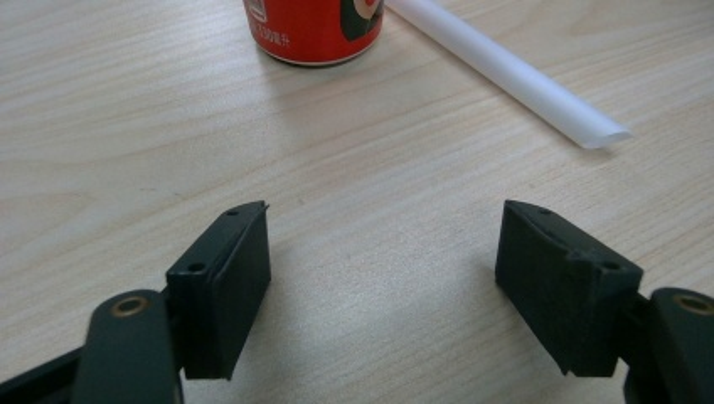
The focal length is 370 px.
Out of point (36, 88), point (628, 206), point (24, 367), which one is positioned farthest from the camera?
point (36, 88)

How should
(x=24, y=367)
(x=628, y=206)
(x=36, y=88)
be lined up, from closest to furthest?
1. (x=24, y=367)
2. (x=628, y=206)
3. (x=36, y=88)

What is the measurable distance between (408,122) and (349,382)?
0.294ft

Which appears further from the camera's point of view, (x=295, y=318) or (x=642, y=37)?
(x=642, y=37)

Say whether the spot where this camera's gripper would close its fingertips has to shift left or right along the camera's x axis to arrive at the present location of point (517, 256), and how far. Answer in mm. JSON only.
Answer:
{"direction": "right", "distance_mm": 26}

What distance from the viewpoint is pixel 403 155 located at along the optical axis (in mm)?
127

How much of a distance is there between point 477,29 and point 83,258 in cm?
17.5

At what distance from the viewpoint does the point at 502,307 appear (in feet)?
0.331

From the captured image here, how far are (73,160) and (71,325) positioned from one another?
0.192 feet

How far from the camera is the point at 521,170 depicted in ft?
0.409

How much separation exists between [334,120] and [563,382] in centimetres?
10.6

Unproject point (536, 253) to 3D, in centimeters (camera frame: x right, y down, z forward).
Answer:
(3.8, 1.1, 7.6)

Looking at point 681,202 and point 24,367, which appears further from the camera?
point 681,202

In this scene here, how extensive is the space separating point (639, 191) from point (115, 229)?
17.0 centimetres

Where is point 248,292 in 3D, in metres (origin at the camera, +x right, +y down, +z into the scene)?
(-0.022, 0.019, 0.075)

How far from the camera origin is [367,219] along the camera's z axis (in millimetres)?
114

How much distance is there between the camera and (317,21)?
0.428 feet

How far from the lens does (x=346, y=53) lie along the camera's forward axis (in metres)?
0.144

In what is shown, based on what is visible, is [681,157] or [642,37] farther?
[642,37]

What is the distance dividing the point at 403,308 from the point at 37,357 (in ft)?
0.310

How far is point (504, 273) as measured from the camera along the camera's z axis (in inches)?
3.73

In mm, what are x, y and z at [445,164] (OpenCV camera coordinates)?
(31, -13, 126)

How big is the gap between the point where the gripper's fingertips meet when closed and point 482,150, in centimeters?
4.5

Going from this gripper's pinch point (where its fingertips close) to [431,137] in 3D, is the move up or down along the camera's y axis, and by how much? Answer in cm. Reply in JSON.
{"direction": "up", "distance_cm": 3.0}

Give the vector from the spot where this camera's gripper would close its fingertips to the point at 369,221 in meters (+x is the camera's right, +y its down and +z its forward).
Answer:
(-0.006, 0.000, 0.001)

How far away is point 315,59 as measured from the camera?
14.3 cm

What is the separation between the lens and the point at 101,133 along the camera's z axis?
0.130 m
